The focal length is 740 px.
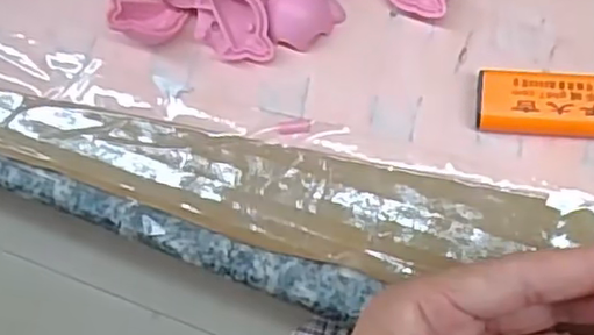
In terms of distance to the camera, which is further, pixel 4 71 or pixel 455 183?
pixel 4 71

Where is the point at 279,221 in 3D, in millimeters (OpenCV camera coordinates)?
(-7, 22, 297)

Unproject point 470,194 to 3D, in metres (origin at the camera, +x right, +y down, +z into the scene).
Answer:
(0.068, 0.011, 0.285)

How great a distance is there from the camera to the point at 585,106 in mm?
272

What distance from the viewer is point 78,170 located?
0.317 meters

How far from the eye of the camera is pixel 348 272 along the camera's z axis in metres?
0.293

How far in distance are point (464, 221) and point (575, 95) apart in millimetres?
64

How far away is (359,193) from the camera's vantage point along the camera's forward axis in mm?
291

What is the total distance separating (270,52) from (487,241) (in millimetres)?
116

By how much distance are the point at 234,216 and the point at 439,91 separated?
0.098 meters

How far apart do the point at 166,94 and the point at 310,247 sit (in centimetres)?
8.7

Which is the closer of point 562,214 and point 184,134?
point 562,214

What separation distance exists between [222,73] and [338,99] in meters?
0.050

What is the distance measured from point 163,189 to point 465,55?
136 millimetres

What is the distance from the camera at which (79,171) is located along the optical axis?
317 millimetres

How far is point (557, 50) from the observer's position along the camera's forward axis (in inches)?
11.42

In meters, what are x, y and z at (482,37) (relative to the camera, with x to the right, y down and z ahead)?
(0.076, -0.053, 0.296)

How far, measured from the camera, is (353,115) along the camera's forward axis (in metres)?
0.298

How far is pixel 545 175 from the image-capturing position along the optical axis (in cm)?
28.2

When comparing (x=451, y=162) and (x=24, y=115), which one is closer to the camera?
(x=451, y=162)

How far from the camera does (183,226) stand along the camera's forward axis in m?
0.309
